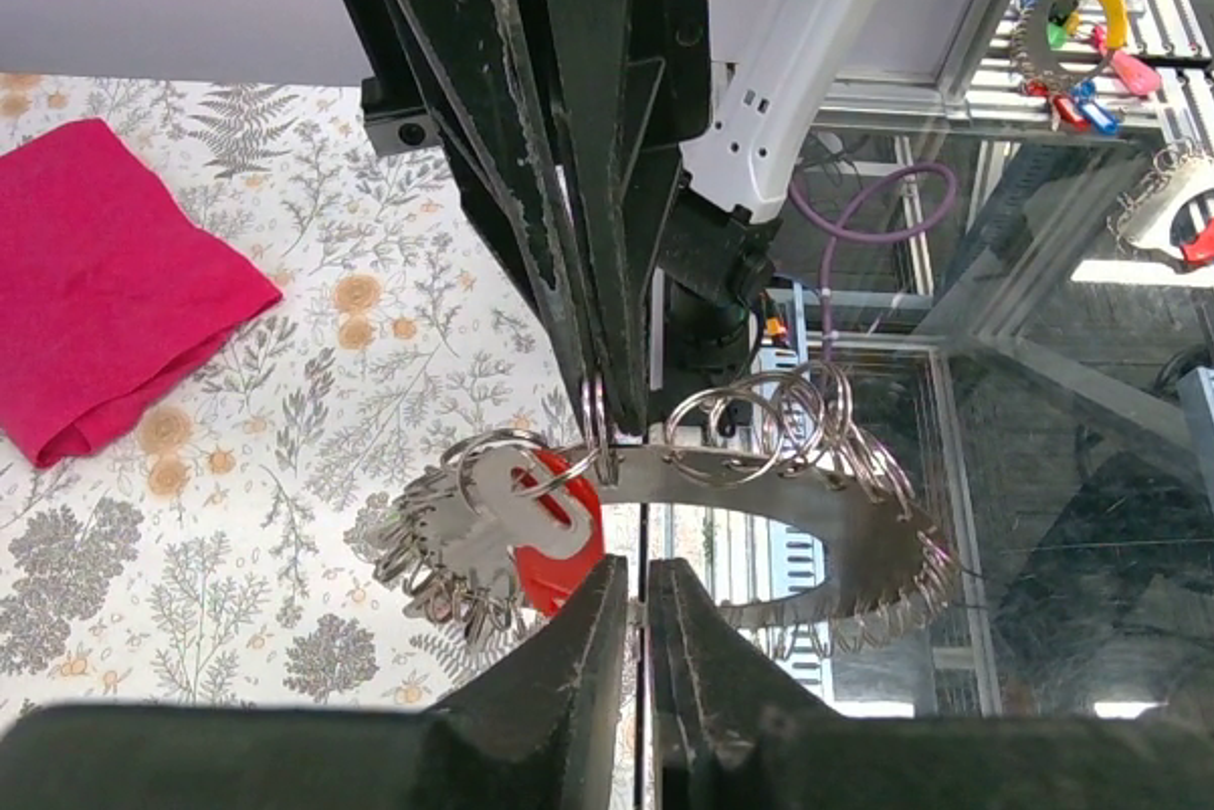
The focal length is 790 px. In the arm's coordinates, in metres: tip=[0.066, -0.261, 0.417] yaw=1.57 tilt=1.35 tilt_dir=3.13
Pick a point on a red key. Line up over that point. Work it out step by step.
Red key: at (550, 582)
Spot straight below the gripper: (607, 787)
Offset right in the picture ≈ -0.016 m
Offset up in the picture ≈ 0.003 m
Picture right, in the arm's axes = (cos(yaw), sin(yaw)) = (cos(1.57), sin(1.57)) = (0.001, 1.000)
Picture up, in the arm's axes = (-sin(yaw), cos(yaw)) = (-1.000, 0.001)
Move = offset right × picture right + offset up × picture up = -0.016 × (0.001, 1.000) + 0.003 × (-1.000, 0.001) = (-0.003, -0.016) m
New position = tip + move = (0.066, -0.261) + (-0.003, -0.016) = (0.063, -0.277) m
Length of the move = √((-0.003)² + (-0.016)²) = 0.016 m
Already lined up (within 0.02 m)? 0.016 < 0.02, so yes
